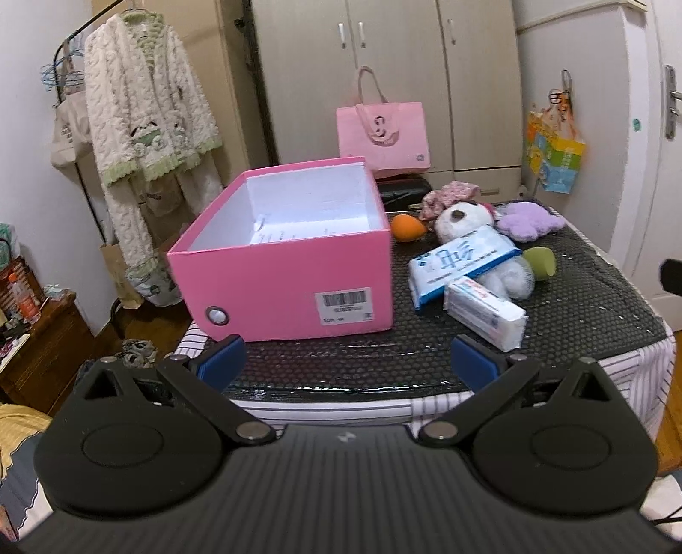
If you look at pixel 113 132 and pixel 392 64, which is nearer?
pixel 113 132

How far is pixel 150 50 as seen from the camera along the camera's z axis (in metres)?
0.765

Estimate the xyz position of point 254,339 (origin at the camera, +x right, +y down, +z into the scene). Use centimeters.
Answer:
(-8.9, 6.5, 31.8)

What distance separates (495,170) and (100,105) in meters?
1.508

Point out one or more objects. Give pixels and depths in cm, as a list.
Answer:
- smaller white pack [484, 314]: 26.7 cm
- knitted cardigan [144, 123]: 80.1 cm
- blue-white tissue pack [461, 260]: 33.3 cm
- green sponge [540, 262]: 31.5 cm
- orange sponge [407, 228]: 43.8 cm
- open pink box [290, 277]: 27.5 cm

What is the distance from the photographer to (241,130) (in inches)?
47.59

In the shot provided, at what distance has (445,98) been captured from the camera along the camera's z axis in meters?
1.057

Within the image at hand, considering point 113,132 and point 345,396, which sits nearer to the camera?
point 345,396

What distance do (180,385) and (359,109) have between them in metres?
1.147

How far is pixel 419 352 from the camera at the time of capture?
283 mm

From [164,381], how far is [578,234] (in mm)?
580

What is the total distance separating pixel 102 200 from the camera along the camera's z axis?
120.8 centimetres

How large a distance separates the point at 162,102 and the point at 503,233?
1.130 m

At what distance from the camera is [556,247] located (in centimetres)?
38.5

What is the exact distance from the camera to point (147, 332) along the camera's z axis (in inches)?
53.95

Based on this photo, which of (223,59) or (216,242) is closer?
(216,242)

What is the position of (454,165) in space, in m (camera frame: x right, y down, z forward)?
(0.469, -0.460, 1.207)

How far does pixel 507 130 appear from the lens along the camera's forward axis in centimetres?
111.9
